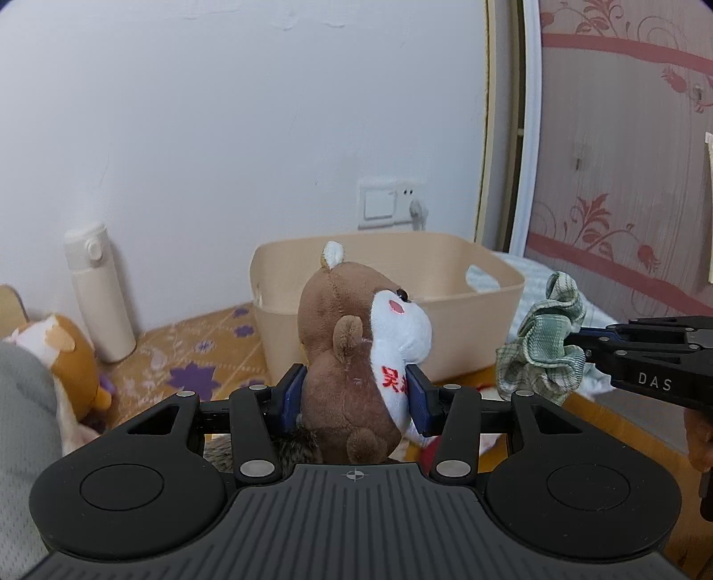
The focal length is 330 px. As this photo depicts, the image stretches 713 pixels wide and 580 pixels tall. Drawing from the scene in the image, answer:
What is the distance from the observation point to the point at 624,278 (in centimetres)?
55.6

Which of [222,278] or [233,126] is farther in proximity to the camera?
[222,278]

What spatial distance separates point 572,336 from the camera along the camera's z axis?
0.577 feet

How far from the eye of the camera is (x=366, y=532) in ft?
0.147

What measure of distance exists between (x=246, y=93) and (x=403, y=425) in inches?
18.06

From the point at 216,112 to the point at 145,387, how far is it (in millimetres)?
365

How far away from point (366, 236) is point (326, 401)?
0.358 m

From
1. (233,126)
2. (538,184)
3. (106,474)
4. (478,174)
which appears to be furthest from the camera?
(478,174)

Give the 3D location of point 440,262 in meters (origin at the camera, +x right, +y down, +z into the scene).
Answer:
(0.127, -0.049, 0.494)

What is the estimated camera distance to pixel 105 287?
31.9 centimetres

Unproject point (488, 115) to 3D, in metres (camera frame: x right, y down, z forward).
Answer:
(0.327, -0.445, 0.694)

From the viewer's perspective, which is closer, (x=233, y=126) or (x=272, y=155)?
(x=233, y=126)

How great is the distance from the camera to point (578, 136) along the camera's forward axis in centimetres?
55.1

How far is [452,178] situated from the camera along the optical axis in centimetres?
70.4

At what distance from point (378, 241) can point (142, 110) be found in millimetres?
377

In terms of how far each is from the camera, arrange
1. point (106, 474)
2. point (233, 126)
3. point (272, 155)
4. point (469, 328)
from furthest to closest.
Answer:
point (272, 155) > point (233, 126) > point (469, 328) > point (106, 474)

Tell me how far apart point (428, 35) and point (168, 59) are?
0.493 m

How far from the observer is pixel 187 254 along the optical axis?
0.434 m

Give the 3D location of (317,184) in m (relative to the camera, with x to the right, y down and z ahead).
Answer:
(-0.063, -0.180, 0.519)

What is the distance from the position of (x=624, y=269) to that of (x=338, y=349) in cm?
72.7

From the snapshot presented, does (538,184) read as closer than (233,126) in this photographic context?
No

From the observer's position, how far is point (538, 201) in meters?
0.689

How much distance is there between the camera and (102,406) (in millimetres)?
260
